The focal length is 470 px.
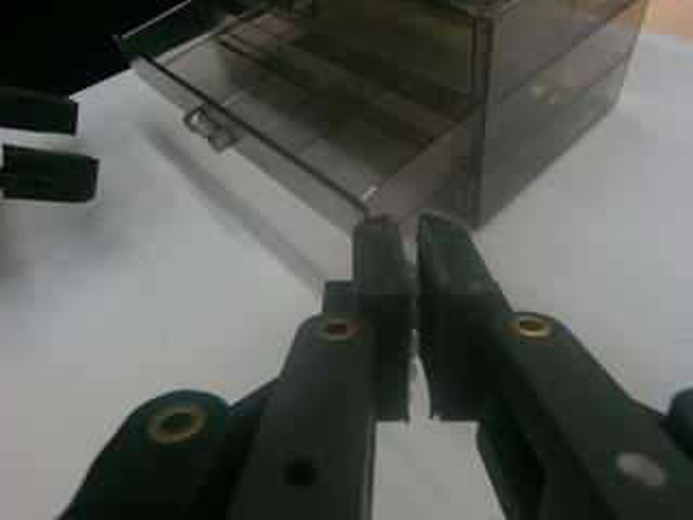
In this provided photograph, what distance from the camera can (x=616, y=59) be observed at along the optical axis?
24.2 centimetres

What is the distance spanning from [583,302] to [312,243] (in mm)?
132

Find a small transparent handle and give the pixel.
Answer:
(208, 126)

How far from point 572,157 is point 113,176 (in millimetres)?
284

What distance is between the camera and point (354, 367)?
0.221 ft

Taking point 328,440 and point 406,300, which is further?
point 406,300

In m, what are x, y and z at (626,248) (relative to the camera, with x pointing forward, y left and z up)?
(0.213, -0.132, 0.005)

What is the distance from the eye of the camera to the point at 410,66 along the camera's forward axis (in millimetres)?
199

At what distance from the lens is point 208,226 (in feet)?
0.88

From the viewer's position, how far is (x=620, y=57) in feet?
0.81

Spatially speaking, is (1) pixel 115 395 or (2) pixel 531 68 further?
(1) pixel 115 395

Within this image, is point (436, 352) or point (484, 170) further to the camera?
point (484, 170)

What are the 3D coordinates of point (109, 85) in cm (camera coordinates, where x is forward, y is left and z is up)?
(39.9, 19.6, 14.4)

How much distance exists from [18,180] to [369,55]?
0.577 ft

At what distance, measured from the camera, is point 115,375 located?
0.21 metres

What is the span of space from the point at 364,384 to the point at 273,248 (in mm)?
191

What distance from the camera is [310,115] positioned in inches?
11.44

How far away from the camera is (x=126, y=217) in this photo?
0.29 meters
